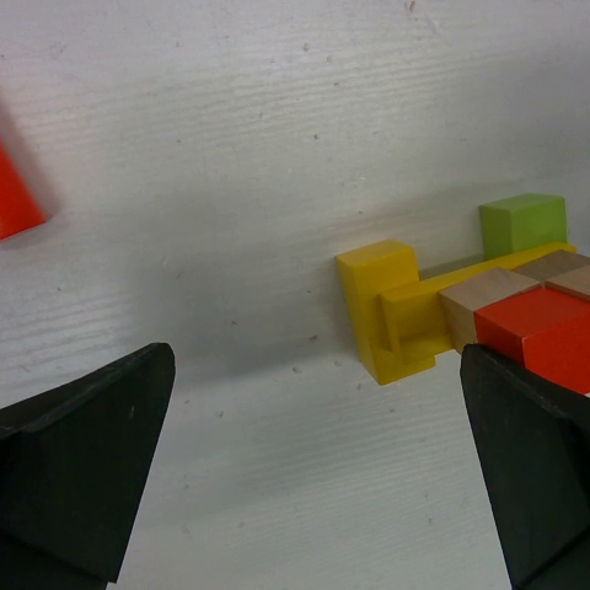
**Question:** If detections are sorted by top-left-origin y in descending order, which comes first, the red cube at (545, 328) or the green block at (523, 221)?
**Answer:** The red cube

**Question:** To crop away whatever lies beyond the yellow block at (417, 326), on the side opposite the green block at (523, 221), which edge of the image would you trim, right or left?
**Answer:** Left

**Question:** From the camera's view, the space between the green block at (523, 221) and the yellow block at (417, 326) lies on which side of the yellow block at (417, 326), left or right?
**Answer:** Right

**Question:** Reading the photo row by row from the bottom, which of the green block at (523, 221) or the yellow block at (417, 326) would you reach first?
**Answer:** The yellow block

